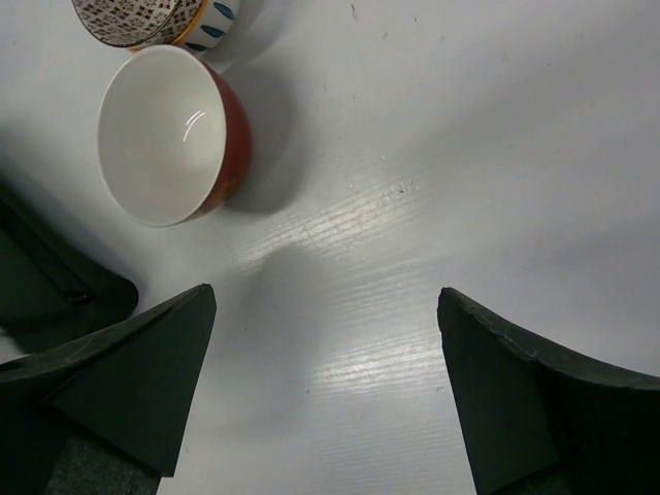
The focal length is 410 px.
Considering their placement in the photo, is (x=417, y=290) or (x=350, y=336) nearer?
(x=417, y=290)

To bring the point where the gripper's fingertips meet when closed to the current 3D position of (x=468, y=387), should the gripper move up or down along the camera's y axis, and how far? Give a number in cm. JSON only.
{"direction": "down", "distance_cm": 2.1}

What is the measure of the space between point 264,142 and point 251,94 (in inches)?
1.50

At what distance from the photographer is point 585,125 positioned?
0.215 m

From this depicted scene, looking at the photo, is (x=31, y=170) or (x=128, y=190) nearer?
(x=128, y=190)

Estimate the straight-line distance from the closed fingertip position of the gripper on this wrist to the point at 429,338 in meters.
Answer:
0.135

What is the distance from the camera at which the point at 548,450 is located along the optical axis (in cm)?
6.9

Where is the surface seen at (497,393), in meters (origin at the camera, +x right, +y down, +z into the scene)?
(0.036, 0.034, 0.092)

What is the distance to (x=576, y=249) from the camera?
0.222m

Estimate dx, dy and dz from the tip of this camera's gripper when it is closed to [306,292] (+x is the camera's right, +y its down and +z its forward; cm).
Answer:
(-1.7, 1.6, 14.6)

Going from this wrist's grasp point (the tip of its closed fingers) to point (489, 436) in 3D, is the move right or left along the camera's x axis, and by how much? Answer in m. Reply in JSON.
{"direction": "right", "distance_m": 0.042}

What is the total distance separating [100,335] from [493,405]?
0.094 metres

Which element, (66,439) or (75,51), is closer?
(66,439)

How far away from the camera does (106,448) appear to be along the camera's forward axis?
0.082m

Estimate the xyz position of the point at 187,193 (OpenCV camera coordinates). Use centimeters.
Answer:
(-12.0, -4.2, 32.2)

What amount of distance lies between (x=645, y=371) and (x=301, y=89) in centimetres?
26.8

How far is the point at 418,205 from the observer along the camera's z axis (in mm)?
256

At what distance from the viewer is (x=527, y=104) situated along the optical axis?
226 mm

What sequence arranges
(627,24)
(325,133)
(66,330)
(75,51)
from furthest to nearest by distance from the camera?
(75,51) → (66,330) → (325,133) → (627,24)

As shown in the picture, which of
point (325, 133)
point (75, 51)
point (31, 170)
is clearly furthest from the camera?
point (31, 170)

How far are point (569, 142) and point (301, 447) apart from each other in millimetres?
276

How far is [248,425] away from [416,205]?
0.734ft

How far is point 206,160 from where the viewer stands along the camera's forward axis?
0.323 meters

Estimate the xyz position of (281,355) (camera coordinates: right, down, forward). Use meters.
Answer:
(-0.044, 0.084, 0.310)

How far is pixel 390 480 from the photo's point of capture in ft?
0.921

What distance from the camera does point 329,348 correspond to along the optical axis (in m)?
0.291

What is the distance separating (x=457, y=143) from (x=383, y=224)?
6.8cm
